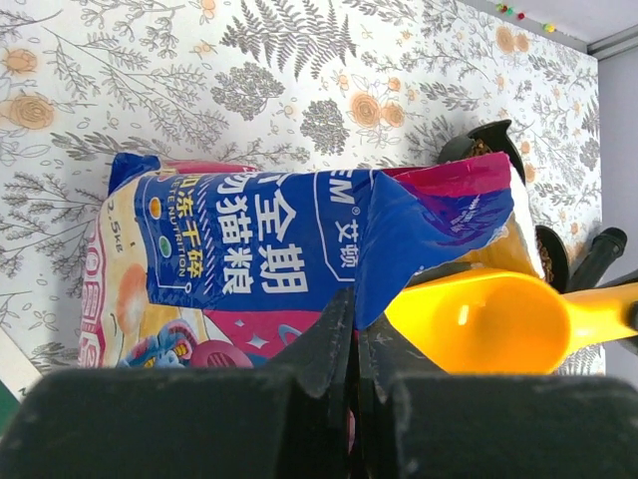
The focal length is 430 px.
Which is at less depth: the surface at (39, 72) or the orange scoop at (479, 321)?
the orange scoop at (479, 321)
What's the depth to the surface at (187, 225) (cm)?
approximately 21.0 centimetres
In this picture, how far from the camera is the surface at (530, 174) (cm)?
approximately 63.3 centimetres
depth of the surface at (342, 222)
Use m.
approximately 0.160 metres
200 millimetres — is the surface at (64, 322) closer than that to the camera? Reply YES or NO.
NO
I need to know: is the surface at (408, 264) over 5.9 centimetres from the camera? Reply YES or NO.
YES
